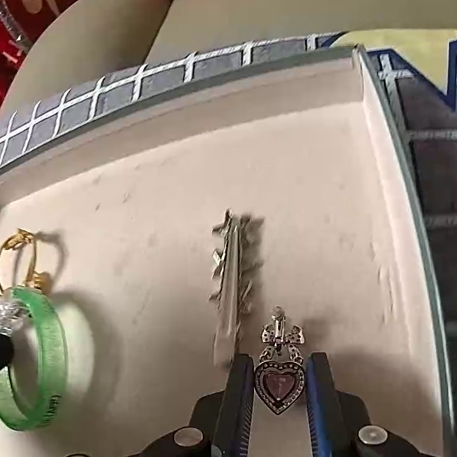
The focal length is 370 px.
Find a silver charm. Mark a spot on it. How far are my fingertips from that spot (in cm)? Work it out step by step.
Where the fingertips would meet: pixel (279, 375), depth ≈ 12.9 cm
Silver charm: pixel (278, 377), depth ≈ 12.8 cm
Ahead = object depth - fingertip depth = 12.8 - 12.9 = -0.1 cm
Right of the fingertips ≈ 0.0 cm
Down from the fingertips ≈ 0.0 cm
Distance = √(ahead² + right² + down²) = √((-0.1)² + 0.0² + 0.0²) = 0.1 cm
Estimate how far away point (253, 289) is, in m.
0.146
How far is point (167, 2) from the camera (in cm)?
45.6
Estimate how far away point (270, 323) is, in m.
0.138
